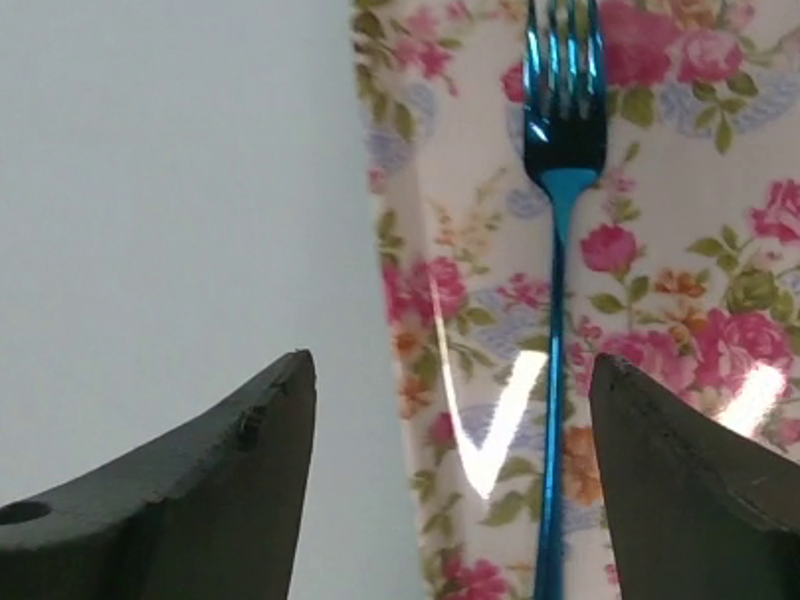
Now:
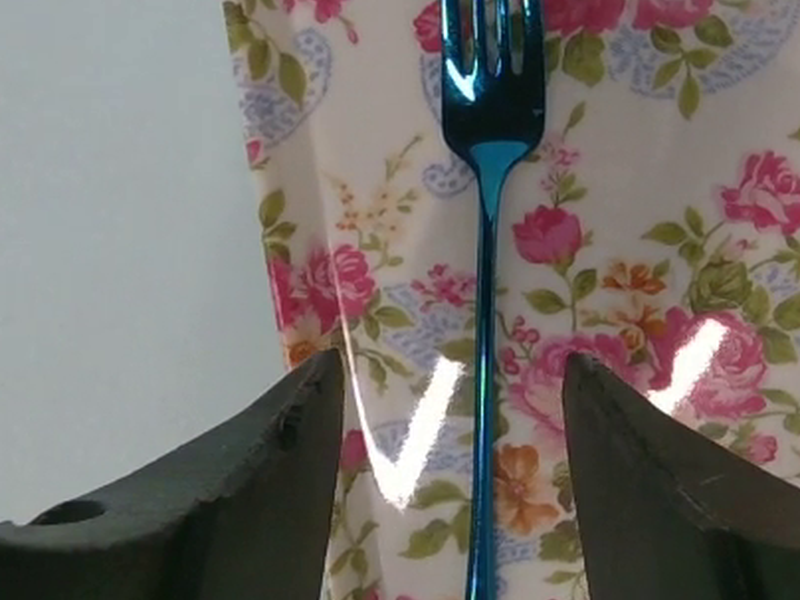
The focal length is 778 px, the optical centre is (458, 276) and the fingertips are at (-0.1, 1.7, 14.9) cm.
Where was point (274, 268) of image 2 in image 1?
[386, 272]
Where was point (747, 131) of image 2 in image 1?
[772, 163]
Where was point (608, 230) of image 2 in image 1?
[659, 244]
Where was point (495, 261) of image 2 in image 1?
[564, 270]
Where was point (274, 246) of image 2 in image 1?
[386, 255]
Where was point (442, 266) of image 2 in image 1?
[521, 274]
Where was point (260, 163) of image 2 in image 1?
[377, 188]
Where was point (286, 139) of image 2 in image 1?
[397, 170]
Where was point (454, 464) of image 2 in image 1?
[529, 442]
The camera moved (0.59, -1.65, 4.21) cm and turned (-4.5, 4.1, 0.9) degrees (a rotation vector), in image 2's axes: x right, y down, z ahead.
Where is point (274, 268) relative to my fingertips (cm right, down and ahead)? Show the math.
Same point in image 1: (386, 272)
Lens distortion: small
With the camera's turn undone = (386, 272) rotated by (4.5, -4.1, -0.9) degrees = (328, 212)
Parallax in y = 212 − 268 = -56 px
Pixels from centre = 212 − 276 = -64 px
Depth = (focal length × move down − pixels from centre × move ahead) ÷ parallax = (778 × (-1.65) − (-64) × 4.21) ÷ (-56) = (-1283.7 − (-269.44)) ÷ (-56) = -1014.26 ÷ (-56) = 18.1 cm
Right of the camera = (x − centre x) × depth ÷ focal length = (274 − 458) × 18.1 ÷ 778 = -4.3 cm
Down from the camera = (y − centre y) × depth ÷ focal length = (268 − 276) × 18.1 ÷ 778 = -0.2 cm
From the fingertips = (right, down, depth) − fingertips = (-4.3, -0.2, 18.1) − (-0.1, 1.7, 14.9) = (-4.2, -1.9, 3.2) cm
Between the fingers? no
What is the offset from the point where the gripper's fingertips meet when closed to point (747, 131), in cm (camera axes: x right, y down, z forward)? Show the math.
Same point in image 1: (772, 163)
Lens distortion: small
With the camera's turn undone = (772, 163) rotated by (4.5, -4.1, -0.9) degrees = (711, 99)
Parallax in x = 711 − 747 = -36 px
Pixels from centre = 711 − 458 = 253 px
Depth = (focal length × move right − pixels from centre × move ahead) ÷ parallax = (778 × 0.59 − 253 × 4.21) ÷ (-36) = (459.02 − 1065.13) ÷ (-36) = -606.11 ÷ (-36) = 16.8 cm
Right of the camera = (x − centre x) × depth ÷ focal length = (747 − 458) × 16.8 ÷ 778 = 6.2 cm
Down from the camera = (y − centre y) × depth ÷ focal length = (131 − 276) × 16.8 ÷ 778 = -3.1 cm
From the fingertips = (right, down, depth) − fingertips = (6.2, -3.1, 16.8) − (-0.1, 1.7, 14.9) = (6.3, -4.8, 1.9) cm
Between the fingers? no
